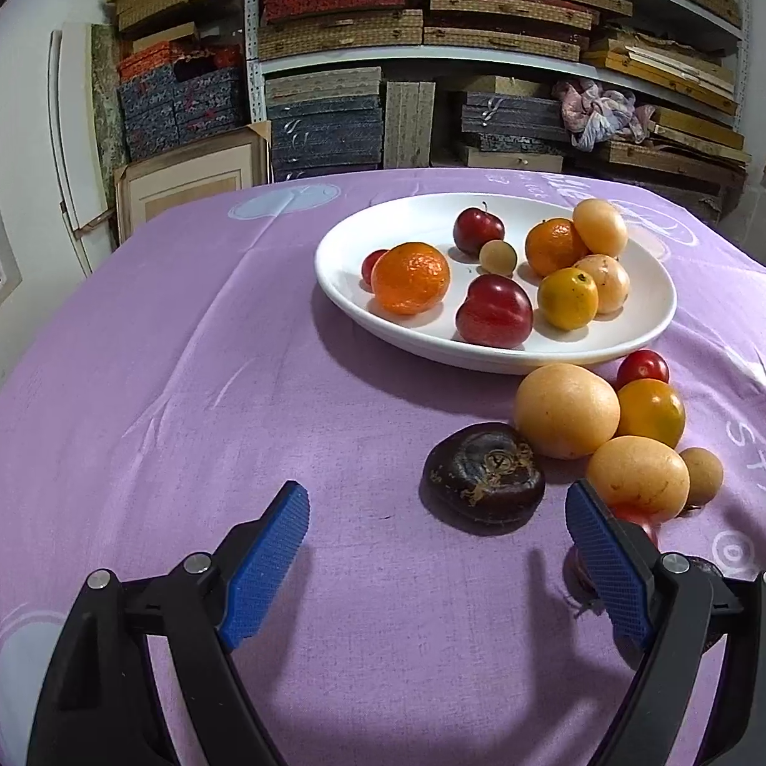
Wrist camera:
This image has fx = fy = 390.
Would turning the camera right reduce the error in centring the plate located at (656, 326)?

yes

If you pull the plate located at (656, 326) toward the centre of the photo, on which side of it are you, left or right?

left

